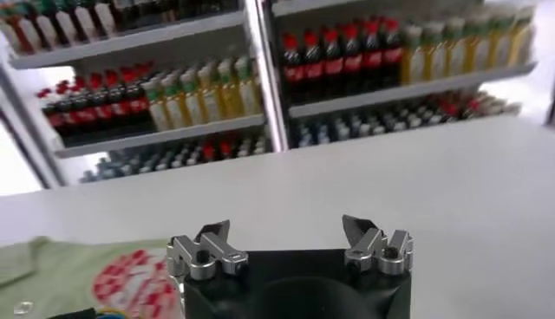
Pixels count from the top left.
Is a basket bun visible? No.
Give a pixel on the shirt, and its distance along the optical axis in m. (79, 278), 0.350 m
